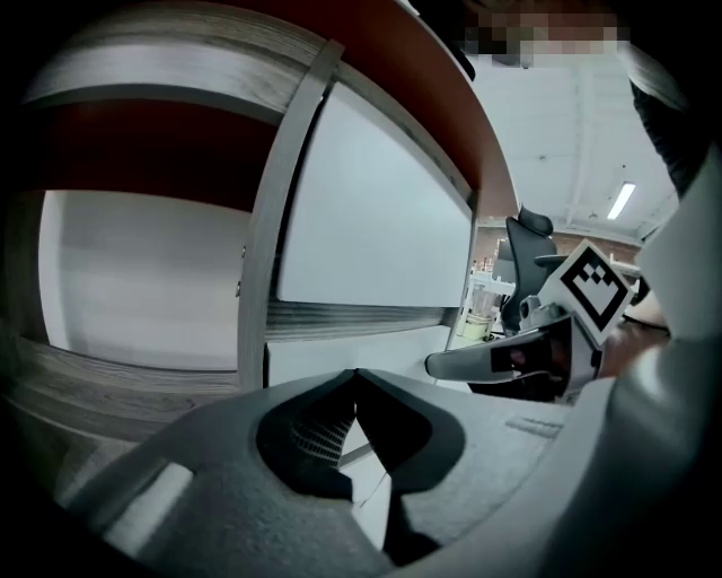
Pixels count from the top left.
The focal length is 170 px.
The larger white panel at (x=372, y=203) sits 8.6 cm from the camera.
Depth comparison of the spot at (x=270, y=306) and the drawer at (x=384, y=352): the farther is the drawer at (x=384, y=352).
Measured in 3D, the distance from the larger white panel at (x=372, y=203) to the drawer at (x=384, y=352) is 10.9 cm.
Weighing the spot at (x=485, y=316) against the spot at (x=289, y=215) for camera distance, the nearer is the spot at (x=289, y=215).
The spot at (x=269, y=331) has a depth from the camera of 7.5 cm.
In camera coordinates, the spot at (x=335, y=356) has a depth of 10.9 cm.
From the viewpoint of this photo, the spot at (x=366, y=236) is 8.7 cm away.
